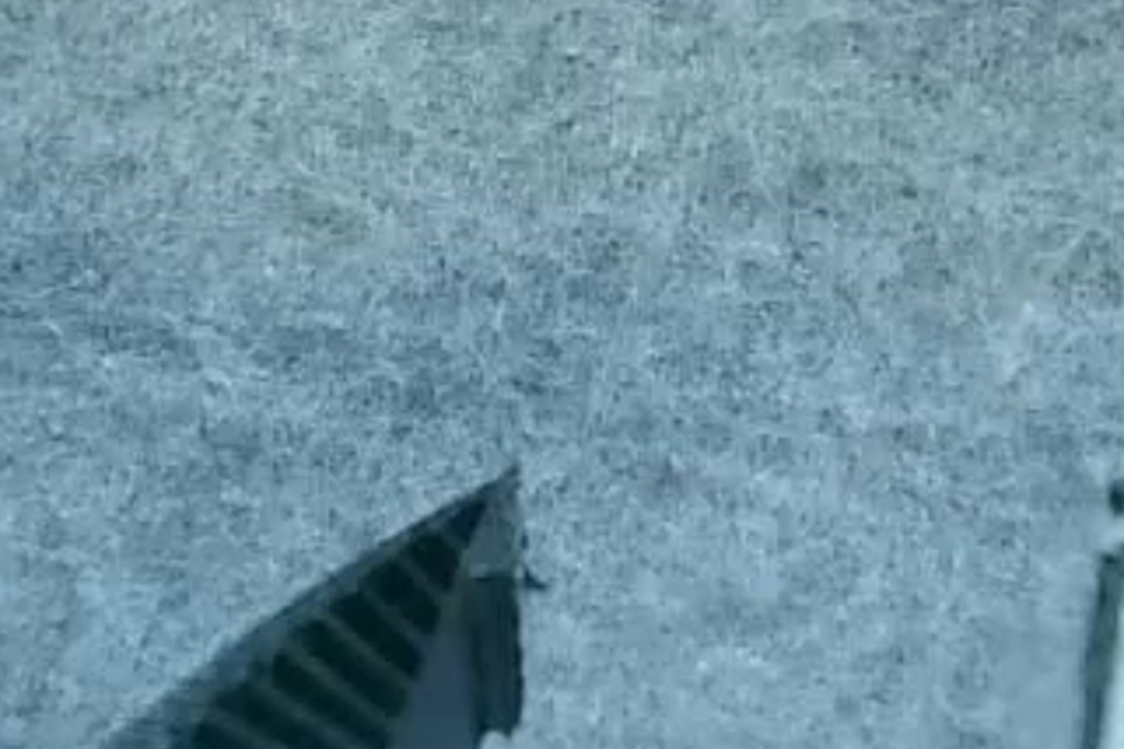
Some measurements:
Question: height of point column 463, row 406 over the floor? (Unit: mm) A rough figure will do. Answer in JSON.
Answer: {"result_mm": 0}

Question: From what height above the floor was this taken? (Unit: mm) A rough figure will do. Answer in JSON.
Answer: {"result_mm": 185}

